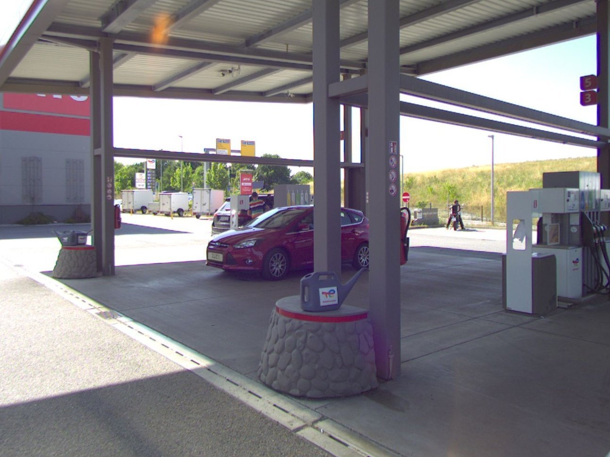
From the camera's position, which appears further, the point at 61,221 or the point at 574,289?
the point at 61,221

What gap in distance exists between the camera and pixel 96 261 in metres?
9.69

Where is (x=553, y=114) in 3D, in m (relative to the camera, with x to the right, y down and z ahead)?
(3.14, -1.40, 6.16)

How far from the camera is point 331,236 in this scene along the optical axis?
4528mm

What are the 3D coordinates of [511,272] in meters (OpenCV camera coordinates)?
(2.87, 0.59, 6.85)

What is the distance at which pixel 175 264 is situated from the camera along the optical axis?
11.1 meters

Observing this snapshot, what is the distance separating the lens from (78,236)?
914cm

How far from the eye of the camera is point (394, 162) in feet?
13.1

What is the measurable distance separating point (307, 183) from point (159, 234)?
10.1 metres

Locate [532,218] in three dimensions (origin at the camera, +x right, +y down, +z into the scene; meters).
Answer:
(3.07, -0.14, 6.62)

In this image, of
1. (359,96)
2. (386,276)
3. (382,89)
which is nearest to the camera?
(382,89)

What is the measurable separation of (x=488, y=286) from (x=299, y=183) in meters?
5.76

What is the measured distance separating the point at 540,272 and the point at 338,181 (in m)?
3.57

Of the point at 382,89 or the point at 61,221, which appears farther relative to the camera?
the point at 61,221

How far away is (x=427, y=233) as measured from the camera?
2367 cm

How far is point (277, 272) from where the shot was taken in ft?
29.8

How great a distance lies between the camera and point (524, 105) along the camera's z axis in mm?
5664

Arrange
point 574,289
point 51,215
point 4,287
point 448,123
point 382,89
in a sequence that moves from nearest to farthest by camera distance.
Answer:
point 382,89 < point 448,123 < point 574,289 < point 4,287 < point 51,215

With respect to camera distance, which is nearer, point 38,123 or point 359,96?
point 359,96

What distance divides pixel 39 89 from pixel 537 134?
1300 cm

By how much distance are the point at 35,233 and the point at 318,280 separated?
1631 centimetres

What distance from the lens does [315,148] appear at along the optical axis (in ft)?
14.9

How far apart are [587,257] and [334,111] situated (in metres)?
5.35
